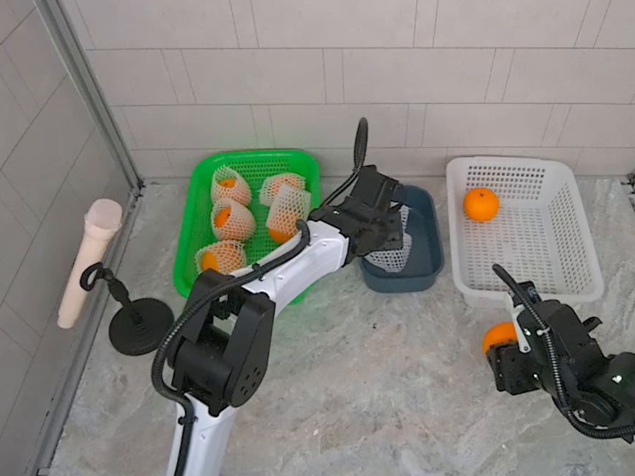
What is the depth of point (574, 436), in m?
0.861
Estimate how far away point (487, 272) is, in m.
1.057
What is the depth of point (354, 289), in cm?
103.9
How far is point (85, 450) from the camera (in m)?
0.837
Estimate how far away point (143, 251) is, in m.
1.089
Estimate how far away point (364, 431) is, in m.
0.866
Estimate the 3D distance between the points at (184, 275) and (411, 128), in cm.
56.0
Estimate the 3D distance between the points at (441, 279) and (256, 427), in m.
0.436
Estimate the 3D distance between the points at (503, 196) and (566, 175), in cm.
13.4
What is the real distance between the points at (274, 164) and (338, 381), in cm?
49.6
